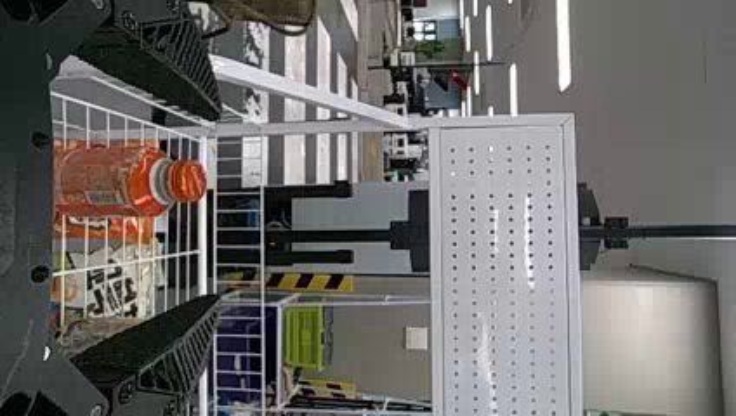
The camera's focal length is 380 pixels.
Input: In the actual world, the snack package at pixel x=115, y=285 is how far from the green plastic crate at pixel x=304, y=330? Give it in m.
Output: 1.477 m
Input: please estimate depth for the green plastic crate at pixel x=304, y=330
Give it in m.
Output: 1.913 m
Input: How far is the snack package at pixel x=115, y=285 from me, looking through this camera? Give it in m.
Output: 0.531 m
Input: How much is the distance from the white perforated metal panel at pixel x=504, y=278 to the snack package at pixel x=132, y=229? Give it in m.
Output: 0.529 m
